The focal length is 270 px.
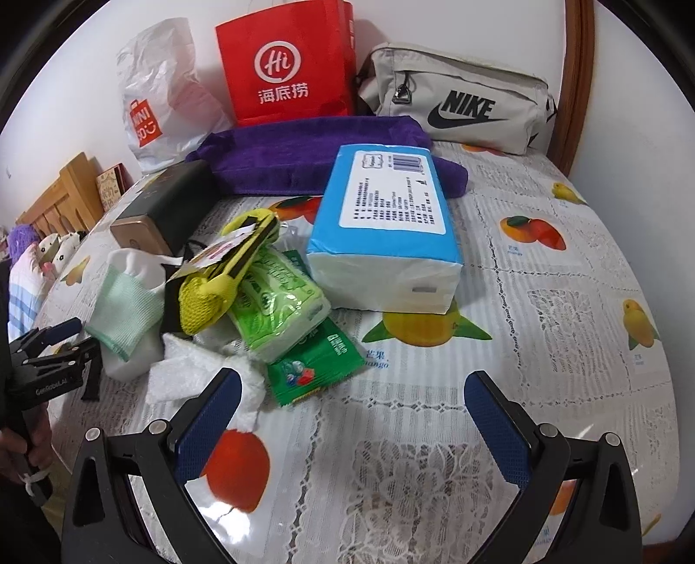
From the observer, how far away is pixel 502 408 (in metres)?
0.075

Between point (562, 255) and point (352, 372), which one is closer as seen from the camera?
point (352, 372)

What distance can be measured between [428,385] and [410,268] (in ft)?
0.227

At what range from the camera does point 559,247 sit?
0.714 ft

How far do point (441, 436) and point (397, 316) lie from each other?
8.5 cm

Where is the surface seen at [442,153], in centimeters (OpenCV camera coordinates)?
(13.7, -21.7, 35.3)

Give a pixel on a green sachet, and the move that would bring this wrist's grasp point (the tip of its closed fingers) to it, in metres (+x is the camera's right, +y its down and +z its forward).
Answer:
(312, 365), offset (-0.025, 0.005, 0.024)

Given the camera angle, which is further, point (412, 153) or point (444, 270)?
point (412, 153)

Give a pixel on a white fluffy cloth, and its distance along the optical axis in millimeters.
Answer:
(191, 365), 144 millimeters

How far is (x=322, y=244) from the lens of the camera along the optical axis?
147 millimetres

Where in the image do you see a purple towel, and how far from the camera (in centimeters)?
[303, 151], 36.2 centimeters

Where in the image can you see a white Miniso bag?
(161,100)

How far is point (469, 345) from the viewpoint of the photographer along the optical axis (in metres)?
0.162

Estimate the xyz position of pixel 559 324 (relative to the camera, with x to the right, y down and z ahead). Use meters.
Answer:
(0.163, 0.023, 0.164)

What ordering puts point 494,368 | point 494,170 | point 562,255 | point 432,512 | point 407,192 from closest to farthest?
1. point 432,512
2. point 494,368
3. point 407,192
4. point 562,255
5. point 494,170

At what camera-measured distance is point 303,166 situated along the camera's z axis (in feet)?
0.849

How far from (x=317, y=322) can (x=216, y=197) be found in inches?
9.62

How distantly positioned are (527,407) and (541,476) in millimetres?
109

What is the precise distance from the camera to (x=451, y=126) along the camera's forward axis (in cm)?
35.8

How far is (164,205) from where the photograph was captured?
20.6 centimetres

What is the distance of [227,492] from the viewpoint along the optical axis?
109mm

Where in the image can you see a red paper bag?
[282,65]

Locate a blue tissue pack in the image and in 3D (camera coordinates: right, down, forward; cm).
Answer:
[391, 216], at (2.3, -4.8, 15.6)
